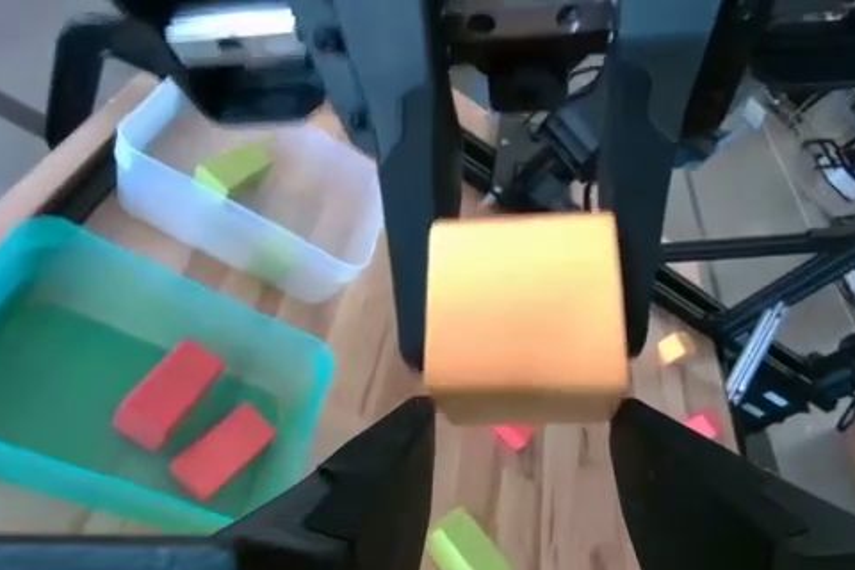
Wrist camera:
Is it false that the red bar block seen at (177, 382) sits left of the photo's centre? -> no
Turning the camera which way, right or left, would fail to move the red bar block seen at (177, 382) toward the centre of the frame? -> right
Suppose the picture is rotated 270 degrees counterclockwise. Is the teal bin seen at (70, 312) then in the top or bottom half? -> top
Which of the image's two halves, right or left, should you print if you want the part of the teal bin seen at (70, 312) in the print? -> left
